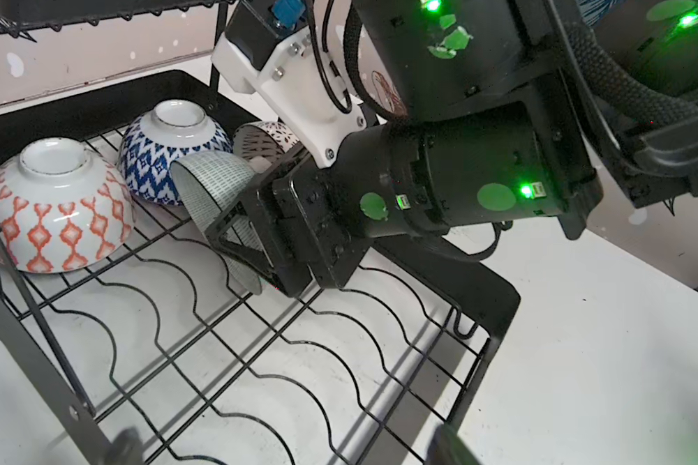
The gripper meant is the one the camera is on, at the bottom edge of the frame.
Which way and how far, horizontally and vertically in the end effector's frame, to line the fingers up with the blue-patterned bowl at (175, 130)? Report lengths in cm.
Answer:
9.4 cm left, 6.5 cm down
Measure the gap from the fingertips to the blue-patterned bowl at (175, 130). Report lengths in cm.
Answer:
34.6 cm
